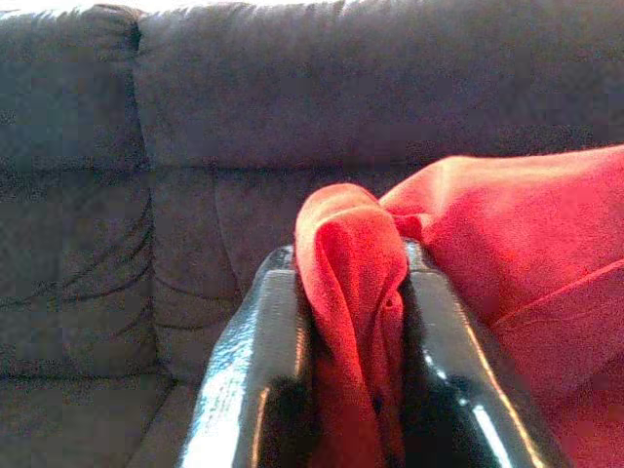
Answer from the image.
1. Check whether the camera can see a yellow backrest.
Nope.
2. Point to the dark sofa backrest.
(341, 88)
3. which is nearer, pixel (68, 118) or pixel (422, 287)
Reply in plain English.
Pixel (422, 287) is nearer.
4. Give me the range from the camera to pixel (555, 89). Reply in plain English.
It's roughly 418 millimeters from the lens.
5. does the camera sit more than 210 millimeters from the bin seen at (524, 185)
I don't see any bin in this image.
